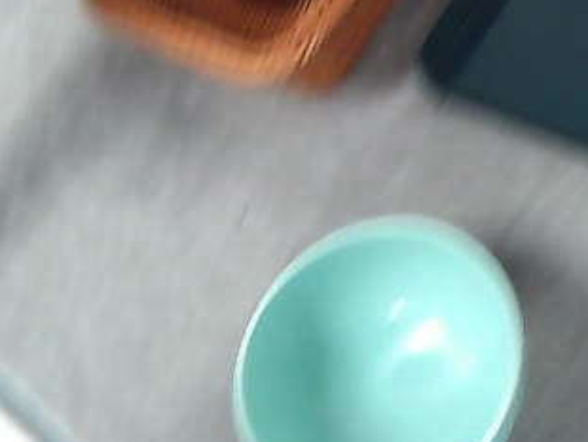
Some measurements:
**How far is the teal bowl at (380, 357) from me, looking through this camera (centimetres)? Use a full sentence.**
The distance between the lens and the teal bowl at (380, 357) is 38.2 centimetres.

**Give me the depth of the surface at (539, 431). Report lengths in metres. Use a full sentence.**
From the viewpoint of this photo, the surface at (539, 431) is 0.335 metres away.

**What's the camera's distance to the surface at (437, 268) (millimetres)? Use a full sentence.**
Along the camera's viewing axis, the surface at (437, 268) is 359 millimetres out.

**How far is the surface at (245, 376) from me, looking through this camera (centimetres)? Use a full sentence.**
The z-distance from the camera to the surface at (245, 376) is 34.9 centimetres.

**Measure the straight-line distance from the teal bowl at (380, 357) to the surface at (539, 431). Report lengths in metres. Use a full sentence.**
Measured in 3D, the distance from the teal bowl at (380, 357) to the surface at (539, 431) is 0.079 metres.

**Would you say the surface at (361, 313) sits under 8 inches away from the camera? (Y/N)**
N.

